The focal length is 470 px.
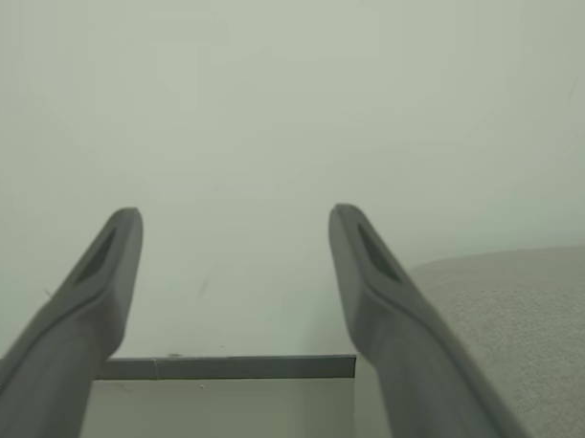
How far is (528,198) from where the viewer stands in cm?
72.5

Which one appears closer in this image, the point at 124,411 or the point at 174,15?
the point at 174,15

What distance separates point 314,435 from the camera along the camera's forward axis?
2.483 feet

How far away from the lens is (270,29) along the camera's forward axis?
2.050 ft

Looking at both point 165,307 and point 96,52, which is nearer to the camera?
point 96,52

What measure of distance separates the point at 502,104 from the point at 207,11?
0.401m

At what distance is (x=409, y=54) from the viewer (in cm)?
64.0

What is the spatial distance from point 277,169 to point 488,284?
0.338 m

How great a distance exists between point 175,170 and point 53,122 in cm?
19.7

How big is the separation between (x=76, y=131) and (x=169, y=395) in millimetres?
492

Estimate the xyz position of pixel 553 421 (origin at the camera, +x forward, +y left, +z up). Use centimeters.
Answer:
(32.1, -16.5, -12.9)

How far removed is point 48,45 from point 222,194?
326 mm

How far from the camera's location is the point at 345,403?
2.703ft

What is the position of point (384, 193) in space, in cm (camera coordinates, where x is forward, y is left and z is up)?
(72.1, -13.1, 3.7)

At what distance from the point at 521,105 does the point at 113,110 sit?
0.550 meters

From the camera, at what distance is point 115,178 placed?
0.704 metres

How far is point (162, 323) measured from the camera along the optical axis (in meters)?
0.815

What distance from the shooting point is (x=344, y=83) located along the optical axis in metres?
0.655

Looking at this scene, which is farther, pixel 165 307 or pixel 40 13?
pixel 165 307

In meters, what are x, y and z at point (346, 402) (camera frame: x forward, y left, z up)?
(0.824, -0.092, -0.315)

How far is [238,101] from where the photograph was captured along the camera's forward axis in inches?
26.11
